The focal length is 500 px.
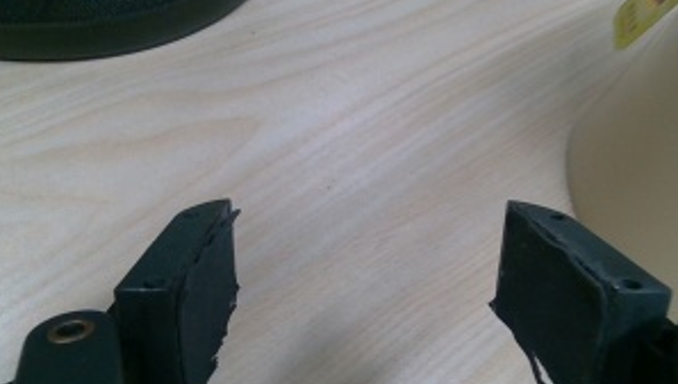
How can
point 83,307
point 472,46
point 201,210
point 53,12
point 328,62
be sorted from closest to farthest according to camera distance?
point 201,210 → point 83,307 → point 53,12 → point 328,62 → point 472,46

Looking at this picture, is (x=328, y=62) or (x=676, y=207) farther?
(x=328, y=62)

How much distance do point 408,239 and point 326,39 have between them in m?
0.091

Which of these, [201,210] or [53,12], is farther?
[53,12]

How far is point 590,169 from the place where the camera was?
17.6 cm

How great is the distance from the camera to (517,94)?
0.682 feet

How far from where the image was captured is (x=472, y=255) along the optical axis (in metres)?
0.160

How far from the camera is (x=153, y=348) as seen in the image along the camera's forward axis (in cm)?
6.8

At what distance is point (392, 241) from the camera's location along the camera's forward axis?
0.156 meters

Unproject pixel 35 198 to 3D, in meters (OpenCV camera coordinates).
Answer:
(-0.087, 0.002, 0.138)

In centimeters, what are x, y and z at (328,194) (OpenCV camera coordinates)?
(-0.3, 0.1, 16.1)

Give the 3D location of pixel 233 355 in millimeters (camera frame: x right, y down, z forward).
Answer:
(-28, 43, 128)

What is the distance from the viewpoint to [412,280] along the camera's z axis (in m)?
0.151

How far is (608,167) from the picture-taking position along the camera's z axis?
0.168 m

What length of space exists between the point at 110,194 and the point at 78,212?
0.010m

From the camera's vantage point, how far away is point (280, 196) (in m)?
0.157

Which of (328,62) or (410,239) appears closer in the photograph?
(410,239)

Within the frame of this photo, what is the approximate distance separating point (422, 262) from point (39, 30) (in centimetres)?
14.0

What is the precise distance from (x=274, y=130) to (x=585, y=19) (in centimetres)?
17.7

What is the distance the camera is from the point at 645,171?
0.152 metres

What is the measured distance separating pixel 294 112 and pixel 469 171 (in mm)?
66

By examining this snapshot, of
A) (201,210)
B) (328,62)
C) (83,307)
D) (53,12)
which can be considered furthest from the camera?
(328,62)

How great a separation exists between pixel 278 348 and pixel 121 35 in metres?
0.117
